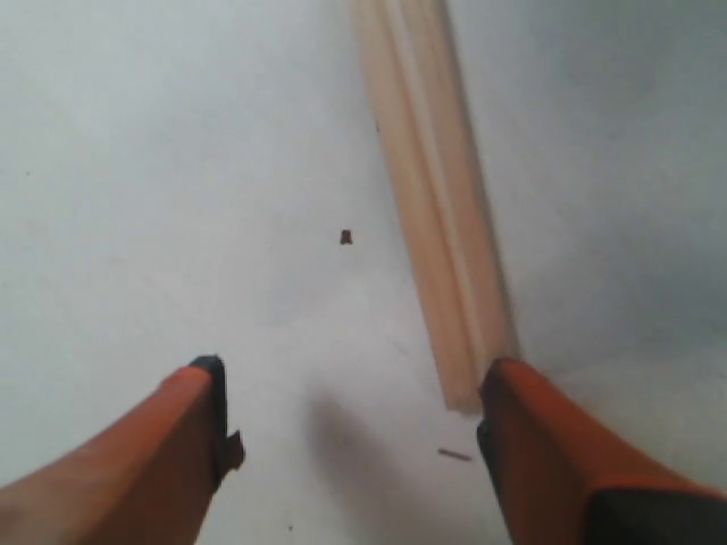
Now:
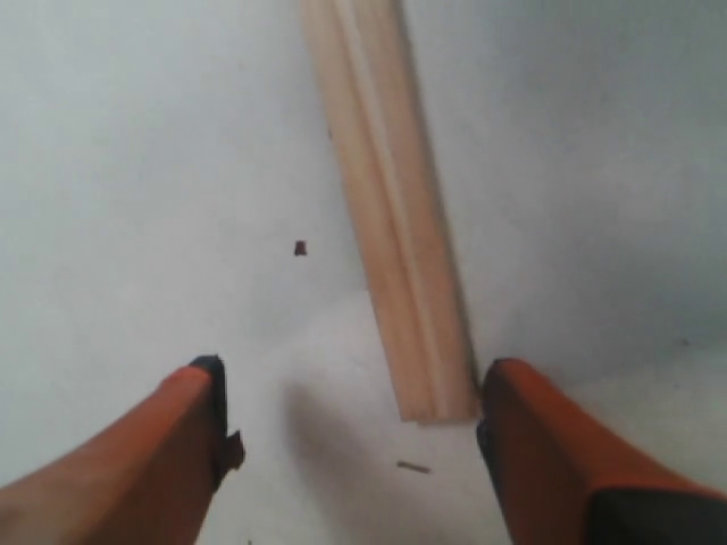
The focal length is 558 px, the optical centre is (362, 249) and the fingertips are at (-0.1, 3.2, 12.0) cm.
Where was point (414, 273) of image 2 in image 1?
[458, 258]
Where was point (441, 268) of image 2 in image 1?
[484, 252]
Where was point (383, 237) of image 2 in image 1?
[427, 223]
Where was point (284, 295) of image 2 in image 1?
[329, 284]
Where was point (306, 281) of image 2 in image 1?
[351, 269]
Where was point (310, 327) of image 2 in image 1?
[354, 314]
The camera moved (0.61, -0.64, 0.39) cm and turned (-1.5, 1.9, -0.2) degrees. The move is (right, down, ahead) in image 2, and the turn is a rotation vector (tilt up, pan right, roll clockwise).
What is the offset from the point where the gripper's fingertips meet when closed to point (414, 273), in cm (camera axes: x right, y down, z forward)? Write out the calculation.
Match in image 1: (458, 258)
Lens distortion: small
With the camera's turn undone = (458, 258) rotated by (1.5, -1.9, 0.2) degrees = (439, 244)
Shift in y = 244 − 273 = -29 px
Pixels from centre = 244 − 249 = -5 px
Depth = (focal length × move down − pixels from centre × move ahead) ÷ shift = (558 × (-0.64) − (-5) × 0.39) ÷ (-29) = (-357.12 − (-1.95)) ÷ (-29) = -355.17 ÷ (-29) = 12.2 cm
Right of the camera = (x − centre x) × depth ÷ focal length = (414 − 362) × 12.2 ÷ 558 = 1.1 cm
Down from the camera = (y − centre y) × depth ÷ focal length = (273 − 249) × 12.2 ÷ 558 = 0.5 cm
Offset = (right, down, depth) − fingertips = (1.1, 0.5, 12.2) − (-0.1, 3.2, 12.0) = (1.2, -2.7, 0.2) cm
Would the fingertips close on that exact spot? no
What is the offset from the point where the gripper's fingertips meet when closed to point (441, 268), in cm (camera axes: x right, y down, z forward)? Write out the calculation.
Match in image 1: (484, 252)
Lens distortion: small
With the camera's turn undone = (484, 252) rotated by (1.5, -1.9, 0.2) degrees = (465, 238)
Shift in y = 238 − 268 = -30 px
Pixels from centre = 238 − 249 = -11 px
Depth = (focal length × move down − pixels from centre × move ahead) ÷ shift = (558 × (-0.64) − (-11) × 0.39) ÷ (-30) = (-357.12 − (-4.29)) ÷ (-30) = -352.83 ÷ (-30) = 11.8 cm
Right of the camera = (x − centre x) × depth ÷ focal length = (441 − 362) × 11.8 ÷ 558 = 1.7 cm
Down from the camera = (y − centre y) × depth ÷ focal length = (268 − 249) × 11.8 ÷ 558 = 0.4 cm
Offset = (right, down, depth) − fingertips = (1.7, 0.4, 11.8) − (-0.1, 3.2, 12.0) = (1.8, -2.8, -0.2) cm
Would the fingertips close on that exact spot? no
